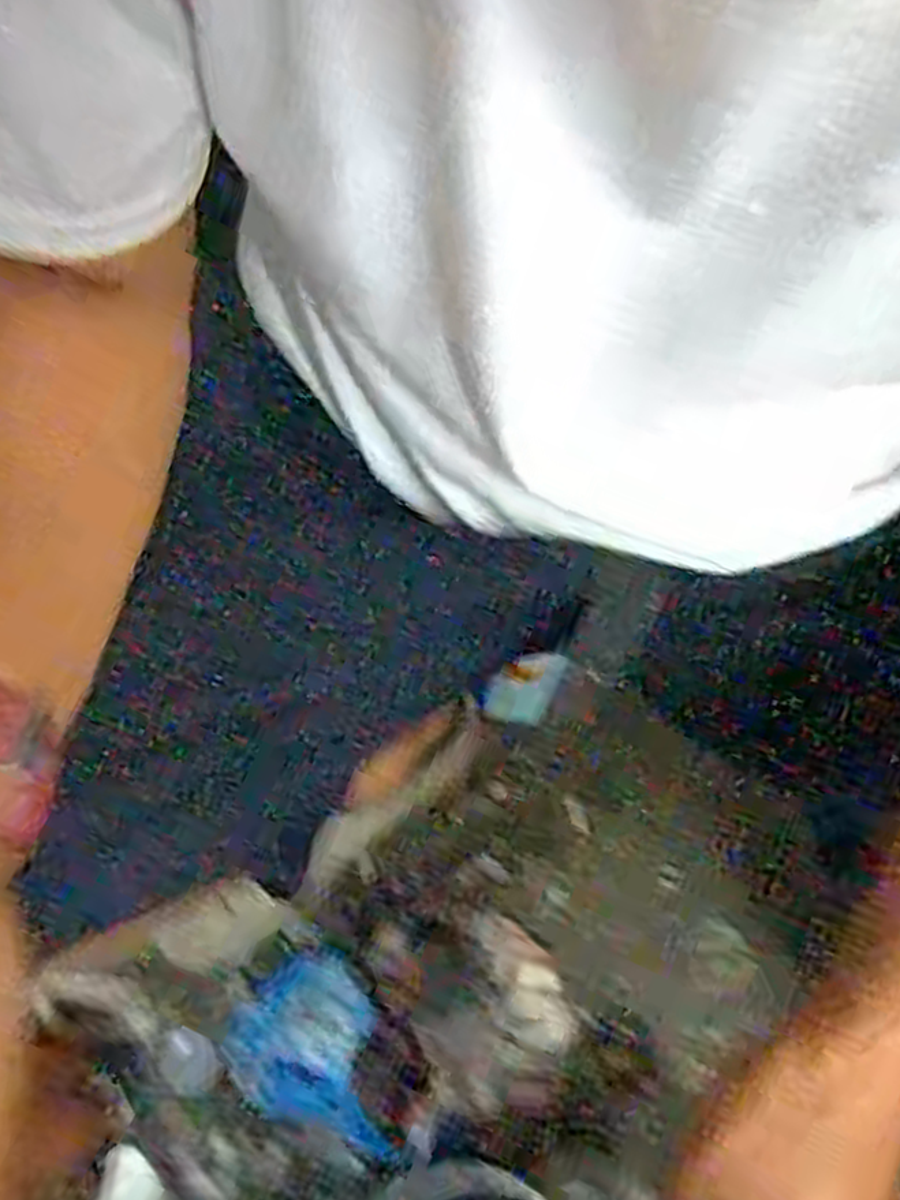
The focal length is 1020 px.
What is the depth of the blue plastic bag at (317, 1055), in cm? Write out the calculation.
Opposite edges: (321, 948), (321, 1132)
Physical size ≈ 12.8 cm
Size in the image = 1132 - 948 = 184 px
Depth = focal length × physical size / size in the image = 1020 × 12.8 / 184 = 71.0 cm
